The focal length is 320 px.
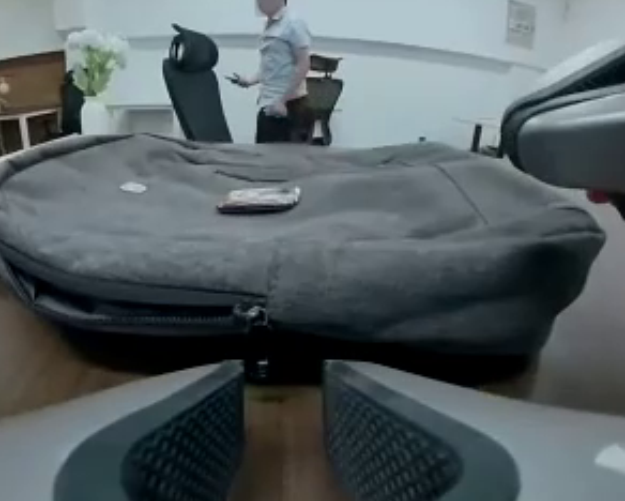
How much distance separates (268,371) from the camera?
0.16 meters

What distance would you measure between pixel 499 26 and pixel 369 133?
6.707 feet

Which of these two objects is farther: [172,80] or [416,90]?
[416,90]

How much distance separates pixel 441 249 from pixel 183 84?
116.4 centimetres

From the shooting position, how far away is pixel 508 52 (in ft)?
10.21

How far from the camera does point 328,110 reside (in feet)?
8.64

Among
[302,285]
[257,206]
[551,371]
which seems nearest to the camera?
[302,285]

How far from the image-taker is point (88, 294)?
0.12 metres

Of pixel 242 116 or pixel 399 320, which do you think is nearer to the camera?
pixel 399 320

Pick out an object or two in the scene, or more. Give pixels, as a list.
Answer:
- person [279, 58]

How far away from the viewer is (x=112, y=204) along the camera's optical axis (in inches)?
8.96

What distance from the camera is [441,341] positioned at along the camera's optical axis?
0.13 m

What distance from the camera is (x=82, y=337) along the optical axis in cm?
16.4

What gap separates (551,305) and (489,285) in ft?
0.14

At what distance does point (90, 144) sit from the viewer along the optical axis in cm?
27.9

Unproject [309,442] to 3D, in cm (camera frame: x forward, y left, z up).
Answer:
(13.1, 0.0, -8.3)

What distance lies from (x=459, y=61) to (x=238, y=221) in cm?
395.3

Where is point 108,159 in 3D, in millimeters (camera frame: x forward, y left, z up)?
(284, 209, 90)
